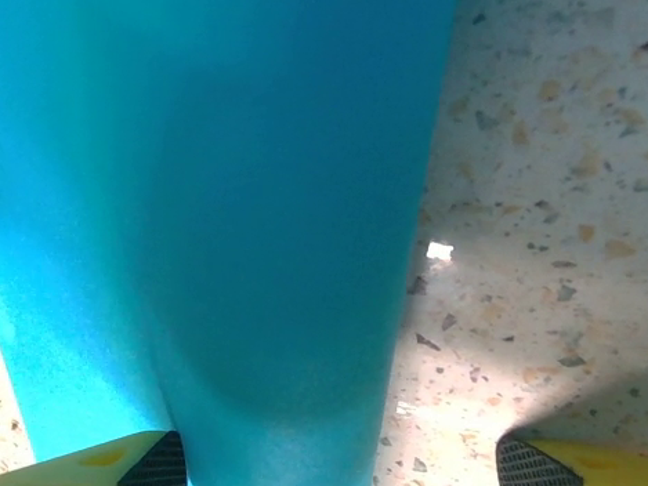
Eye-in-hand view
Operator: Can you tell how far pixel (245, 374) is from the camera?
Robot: 90 millimetres.
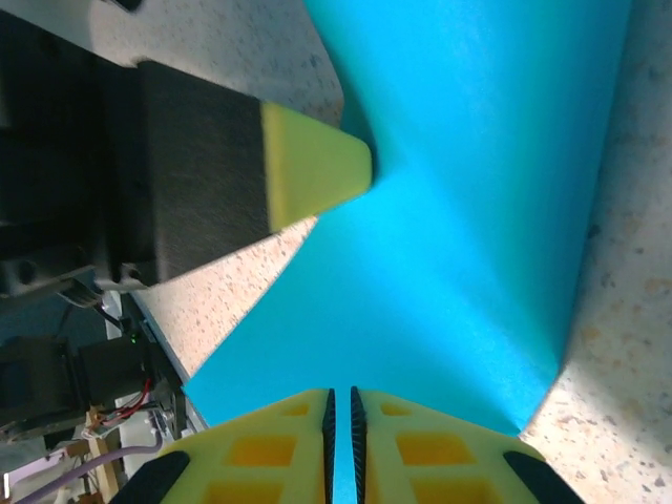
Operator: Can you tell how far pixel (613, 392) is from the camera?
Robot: 88 millimetres.
